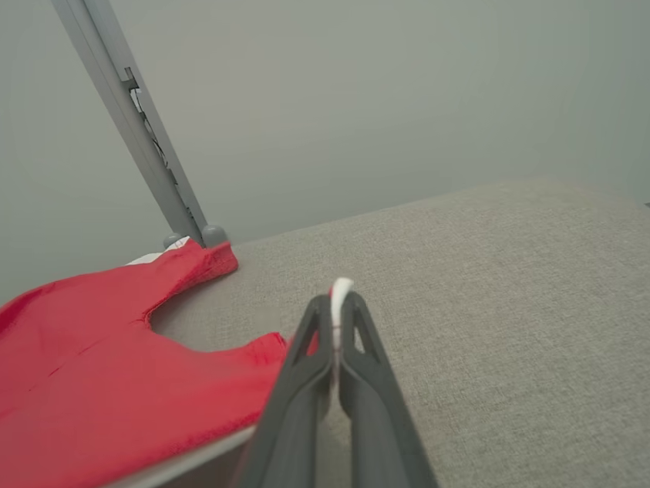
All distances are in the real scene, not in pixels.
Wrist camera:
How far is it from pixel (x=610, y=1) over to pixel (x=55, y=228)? 93.4 cm
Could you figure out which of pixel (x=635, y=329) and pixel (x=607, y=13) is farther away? pixel (x=607, y=13)
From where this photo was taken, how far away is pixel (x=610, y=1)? 55.5 cm
